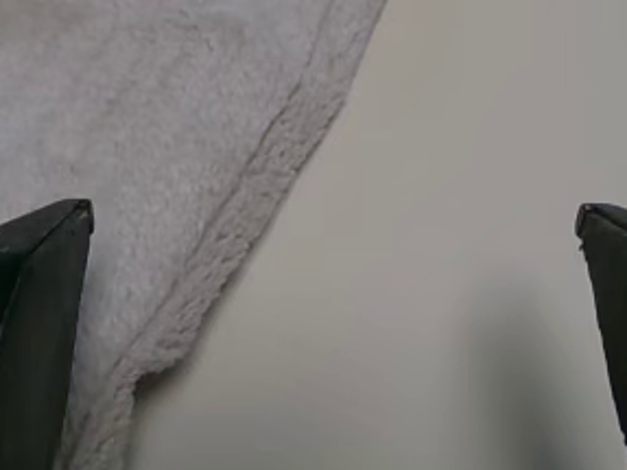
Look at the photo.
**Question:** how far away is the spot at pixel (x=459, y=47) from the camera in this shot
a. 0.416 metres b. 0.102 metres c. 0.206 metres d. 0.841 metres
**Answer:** c.

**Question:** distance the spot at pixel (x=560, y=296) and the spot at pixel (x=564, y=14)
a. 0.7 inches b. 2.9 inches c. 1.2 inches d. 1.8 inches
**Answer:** b.

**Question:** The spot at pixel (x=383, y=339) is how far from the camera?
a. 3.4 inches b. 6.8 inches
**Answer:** b.

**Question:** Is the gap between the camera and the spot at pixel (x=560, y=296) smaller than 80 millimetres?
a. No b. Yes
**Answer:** a.

